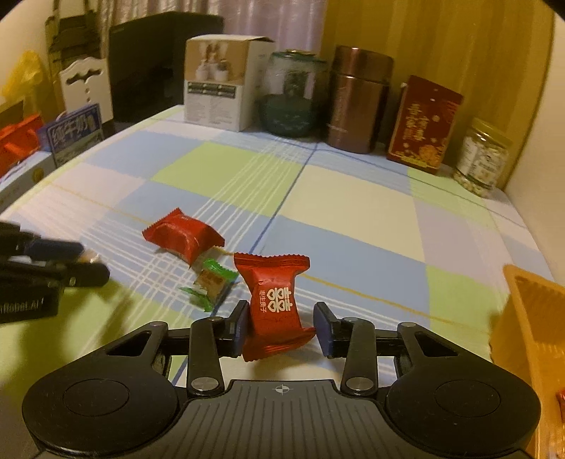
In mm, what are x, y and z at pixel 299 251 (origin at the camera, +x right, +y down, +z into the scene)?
(18, 7, 247)

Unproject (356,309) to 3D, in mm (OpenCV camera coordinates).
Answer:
(61, 52, 202)

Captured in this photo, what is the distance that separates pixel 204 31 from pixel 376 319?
90.4cm

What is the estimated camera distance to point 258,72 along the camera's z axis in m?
0.411

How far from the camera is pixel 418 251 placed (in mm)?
265

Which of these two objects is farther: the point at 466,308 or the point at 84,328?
the point at 466,308

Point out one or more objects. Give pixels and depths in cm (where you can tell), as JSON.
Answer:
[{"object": "green-wrapped candy", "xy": [210, 282], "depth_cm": 19.4}, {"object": "orange basket", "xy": [530, 318]}]

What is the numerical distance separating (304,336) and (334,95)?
425 mm

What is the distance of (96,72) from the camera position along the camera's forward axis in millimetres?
898

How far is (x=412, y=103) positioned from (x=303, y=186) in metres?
0.257

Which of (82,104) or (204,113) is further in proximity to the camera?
(82,104)

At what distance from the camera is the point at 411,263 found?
0.816 ft

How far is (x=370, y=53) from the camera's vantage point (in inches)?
13.23

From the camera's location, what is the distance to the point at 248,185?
32.6 cm

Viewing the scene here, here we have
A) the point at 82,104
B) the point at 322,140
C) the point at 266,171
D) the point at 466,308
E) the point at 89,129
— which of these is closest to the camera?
the point at 466,308

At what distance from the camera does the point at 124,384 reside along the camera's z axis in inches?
1.98

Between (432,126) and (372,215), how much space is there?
0.240m

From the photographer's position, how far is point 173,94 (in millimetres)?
634
